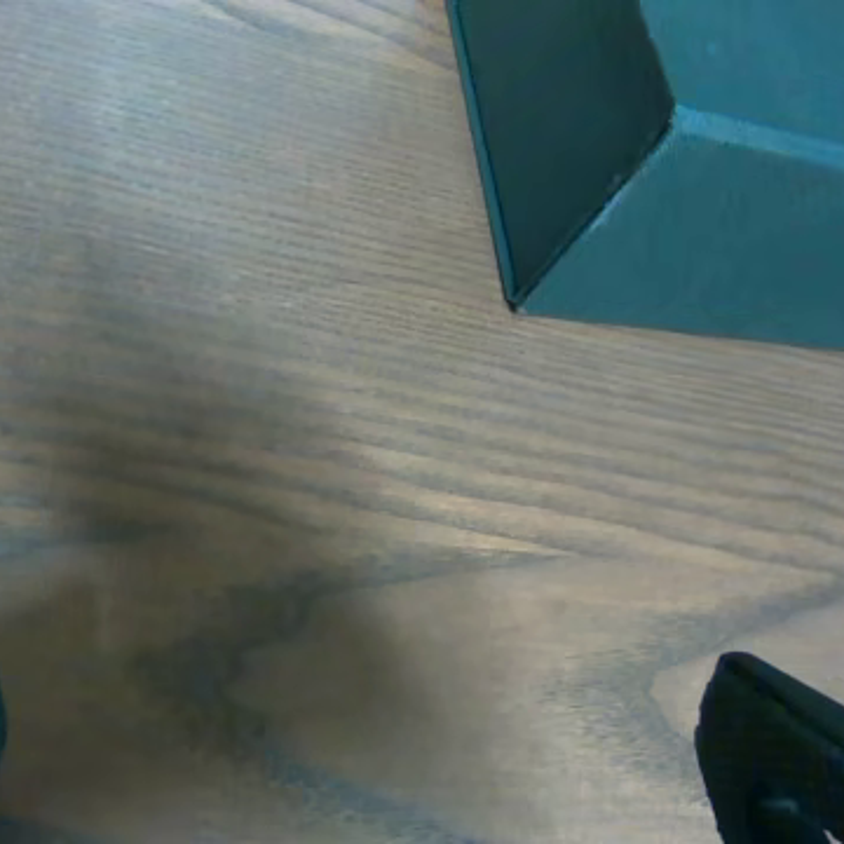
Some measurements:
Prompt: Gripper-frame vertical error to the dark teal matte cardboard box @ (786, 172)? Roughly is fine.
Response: 4 cm up.

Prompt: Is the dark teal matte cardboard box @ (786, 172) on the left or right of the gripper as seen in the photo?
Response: Right.

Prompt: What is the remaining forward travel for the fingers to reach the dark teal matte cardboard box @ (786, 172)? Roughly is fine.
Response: ~13 cm.

